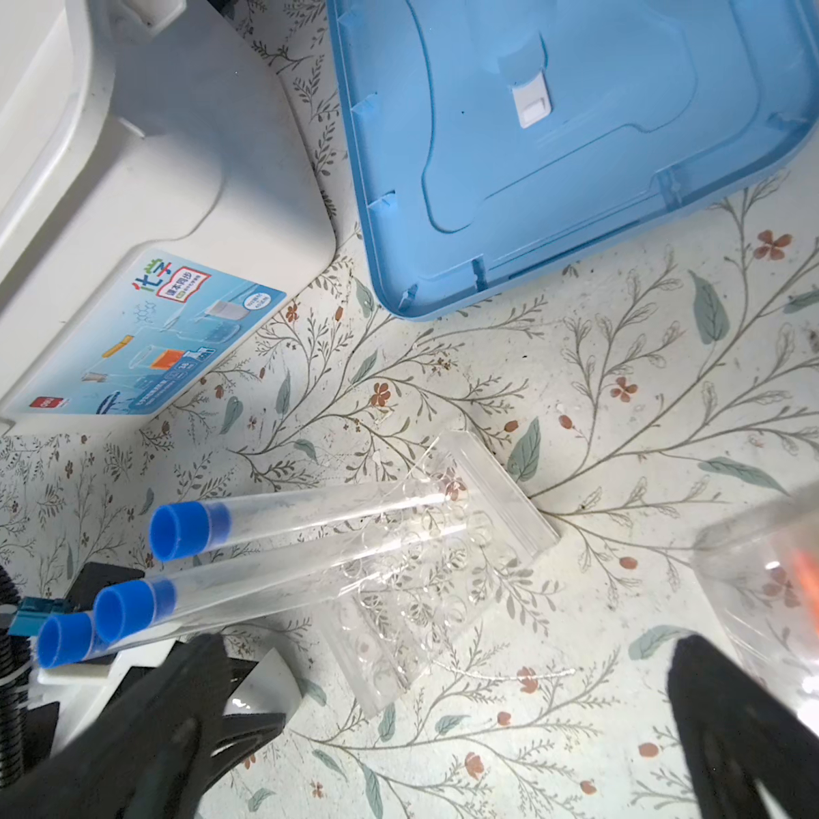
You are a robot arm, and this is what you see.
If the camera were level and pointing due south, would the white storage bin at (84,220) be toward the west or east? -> east
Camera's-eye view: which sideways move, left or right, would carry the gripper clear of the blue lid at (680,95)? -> left
